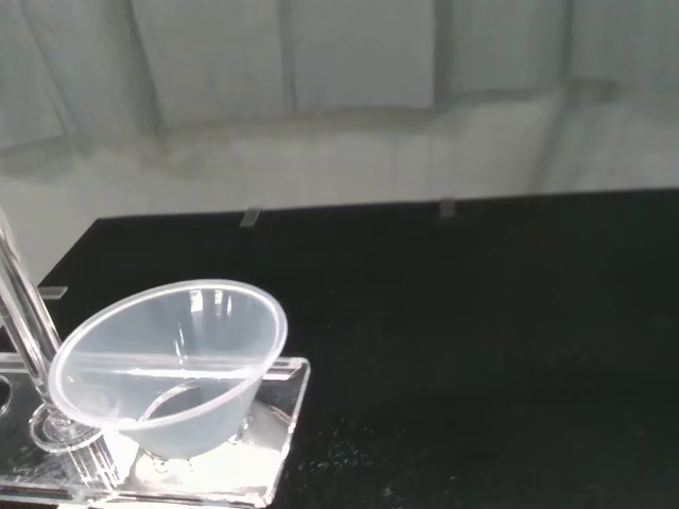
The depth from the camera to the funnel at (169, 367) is 29.2 centimeters.
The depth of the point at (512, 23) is 99.3 centimeters.
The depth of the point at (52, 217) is 127.3 centimeters.
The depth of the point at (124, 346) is 28.0 centimeters.
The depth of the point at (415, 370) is 55.2 centimeters.
